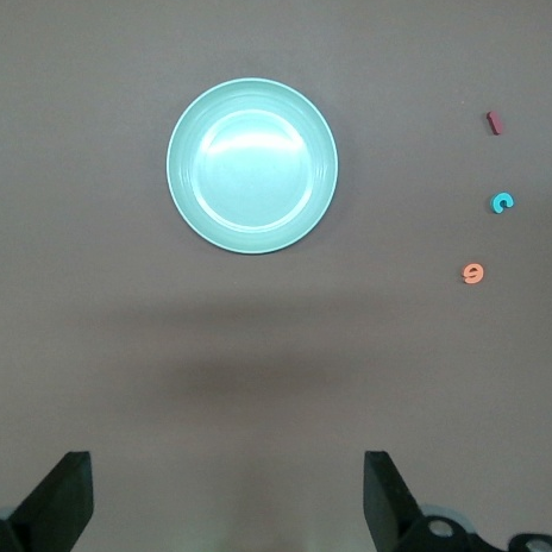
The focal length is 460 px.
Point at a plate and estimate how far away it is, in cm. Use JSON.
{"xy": [252, 165], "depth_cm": 54.6}
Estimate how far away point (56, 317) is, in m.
0.58
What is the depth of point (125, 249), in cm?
56.7
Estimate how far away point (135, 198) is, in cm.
55.6
